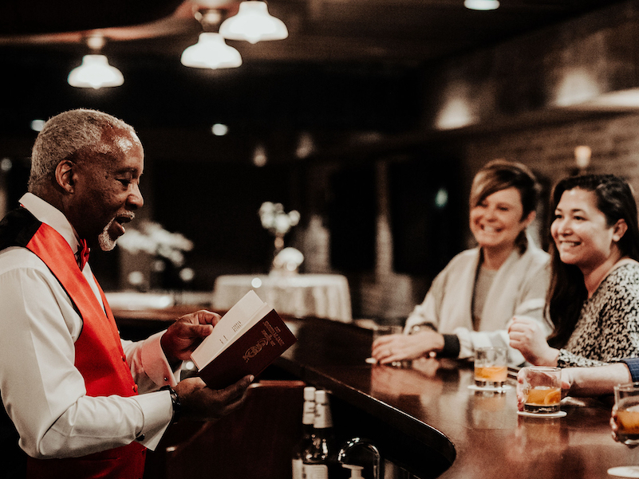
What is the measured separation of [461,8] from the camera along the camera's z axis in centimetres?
531

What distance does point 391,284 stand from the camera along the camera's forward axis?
31.7ft

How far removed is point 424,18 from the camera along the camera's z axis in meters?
5.61

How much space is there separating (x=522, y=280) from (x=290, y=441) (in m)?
1.10

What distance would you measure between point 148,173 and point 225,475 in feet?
35.2

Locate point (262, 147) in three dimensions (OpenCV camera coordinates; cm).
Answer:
(-86, -139, 1108)

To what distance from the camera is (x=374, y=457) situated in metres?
1.91

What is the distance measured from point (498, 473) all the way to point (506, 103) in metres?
5.35

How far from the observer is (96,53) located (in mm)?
6520

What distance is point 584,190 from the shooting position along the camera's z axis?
2215 mm

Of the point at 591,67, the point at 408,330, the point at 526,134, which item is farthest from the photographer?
the point at 526,134

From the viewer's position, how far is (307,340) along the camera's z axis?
10.0 feet

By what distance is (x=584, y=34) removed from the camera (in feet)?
17.5

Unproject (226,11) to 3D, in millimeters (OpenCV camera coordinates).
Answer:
(-597, -1472, 4724)

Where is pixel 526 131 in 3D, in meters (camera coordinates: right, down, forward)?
(1.95, -1.01, 6.87)

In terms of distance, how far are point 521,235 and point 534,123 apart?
12.8 ft

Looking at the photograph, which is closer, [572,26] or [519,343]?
[519,343]

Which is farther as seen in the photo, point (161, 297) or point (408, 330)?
point (161, 297)

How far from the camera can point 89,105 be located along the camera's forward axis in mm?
7017

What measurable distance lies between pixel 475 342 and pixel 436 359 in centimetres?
18

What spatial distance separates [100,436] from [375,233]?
872 centimetres

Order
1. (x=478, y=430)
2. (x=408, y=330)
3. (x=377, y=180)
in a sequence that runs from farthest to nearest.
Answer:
(x=377, y=180) → (x=408, y=330) → (x=478, y=430)

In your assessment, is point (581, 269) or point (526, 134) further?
point (526, 134)
